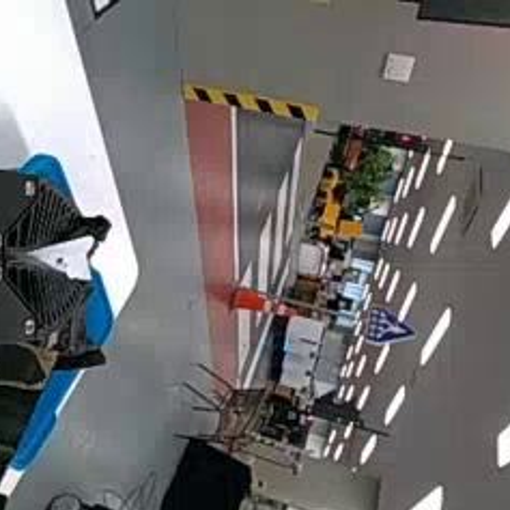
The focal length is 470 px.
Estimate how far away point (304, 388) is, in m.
8.966
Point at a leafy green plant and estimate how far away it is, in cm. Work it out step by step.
Location: (364, 179)
Edges: (357, 214), (373, 151)
Apparent size = sqrt((373 - 357)**2 + (214 - 151)**2) = 65 px
Physical size ~ 137.3 cm
Distance from the camera = focal length * physical size / apparent size = 470 * 137.3 / 65 = 992.8 cm
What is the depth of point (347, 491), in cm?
682.5
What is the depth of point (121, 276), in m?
0.856
